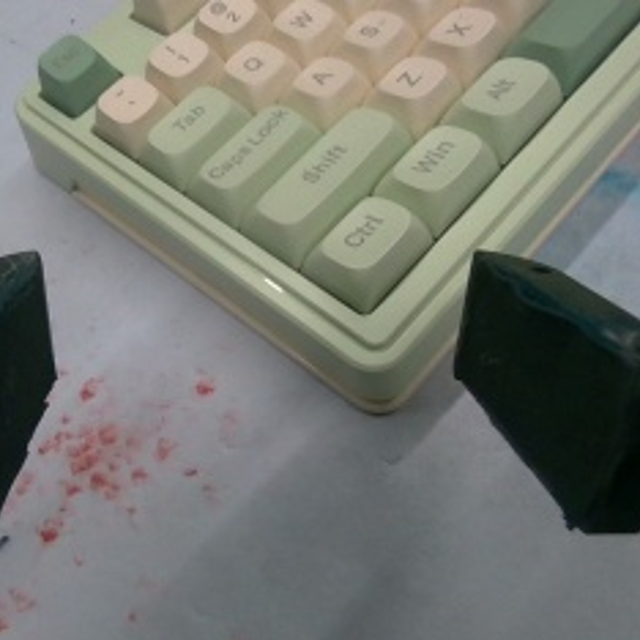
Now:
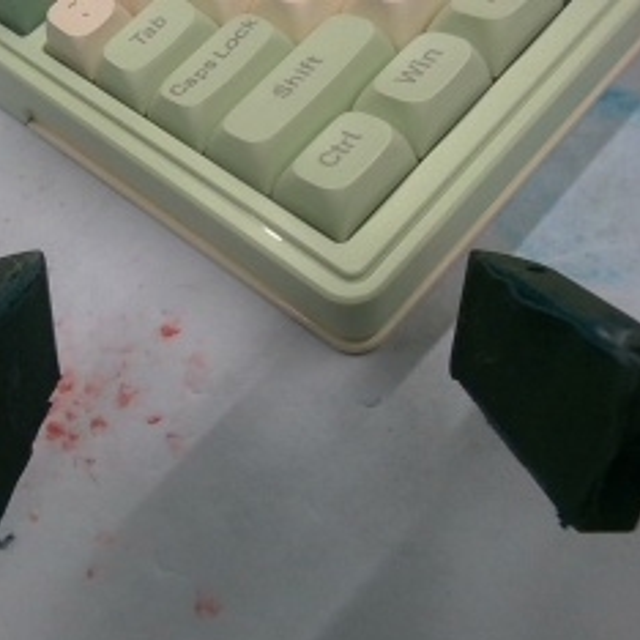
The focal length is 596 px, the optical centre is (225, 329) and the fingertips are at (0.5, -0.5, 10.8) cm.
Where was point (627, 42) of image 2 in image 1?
[623, 131]
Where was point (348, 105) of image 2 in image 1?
[370, 191]
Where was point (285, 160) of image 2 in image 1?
[314, 240]
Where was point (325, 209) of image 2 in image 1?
[350, 286]
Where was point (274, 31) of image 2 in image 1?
[303, 121]
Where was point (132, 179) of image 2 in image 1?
[171, 248]
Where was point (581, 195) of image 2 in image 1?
[584, 269]
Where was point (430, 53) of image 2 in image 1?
[443, 145]
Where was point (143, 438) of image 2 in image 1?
[181, 490]
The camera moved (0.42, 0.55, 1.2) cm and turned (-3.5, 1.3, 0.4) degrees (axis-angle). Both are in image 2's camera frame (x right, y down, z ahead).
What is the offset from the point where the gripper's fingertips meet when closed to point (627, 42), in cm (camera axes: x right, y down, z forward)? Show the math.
Same point in image 1: (623, 131)
Lens distortion: small
Without the rotation = (623, 131) rotated by (3.5, -1.3, -0.4) degrees = (611, 90)
Shift in y = 90 - 42 = 48 px
Pixels from centre = 90 - 329 = -239 px
Depth = (focal length * move down - pixels from centre * move ahead) / shift = (596 * 0.55 - (-239) * 1.2) / 48 = (327.8 - (-286.8)) / 48 = 614.6 / 48 = 12.8 cm
Right of the camera ≈ 8.8 cm
Down from the camera ≈ -6.2 cm
Offset = (right, down, depth) - fingertips = (8.8, -6.2, 12.8) - (0.5, -0.5, 10.8) = (8.3, -5.7, 2.0) cm
Between the fingers? no
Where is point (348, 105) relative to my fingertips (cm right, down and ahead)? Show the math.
Same point in image 1: (370, 191)
Lens distortion: small
Without the rotation = (370, 191) rotated by (3.5, -1.3, -0.4) degrees = (357, 152)
Shift in y = 152 - 105 = 47 px
Pixels from centre = 152 - 329 = -177 px
Depth = (focal length * move down - pixels from centre * move ahead) / shift = (596 * 0.55 - (-177) * 1.2) / 47 = (327.8 - (-212.4)) / 47 = 540.2 / 47 = 11.5 cm
Right of the camera = (x - centre x) * depth / focal length = (348 - 225) * 11.5 / 596 = 2.4 cm
Down from the camera = (y - centre y) * depth / focal length = (105 - 329) * 11.5 / 596 = -4.3 cm
Offset = (right, down, depth) - fingertips = (2.4, -4.3, 11.5) - (0.5, -0.5, 10.8) = (1.9, -3.8, 0.7) cm
Between the fingers? no
